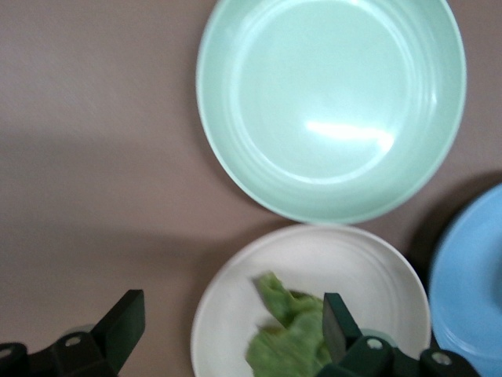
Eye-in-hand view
> Is the beige plate at pixel column 235, row 306 within 2cm of the gripper's line of approach? (yes/no)
no
> Does reaching the lettuce at pixel column 290, row 337 mean moving the hand left or right?
right
> Say whether the blue plate at pixel column 470, row 282 is less than 10cm from the pincer tips. (yes/no)
no
> distance gripper fingertips→the pale mint-green plate at pixel column 329, row 105?
approx. 16.4cm
> What distance along the pointing axis separates the jaws from the lettuce at pixel column 290, row 337?
approx. 8.0cm
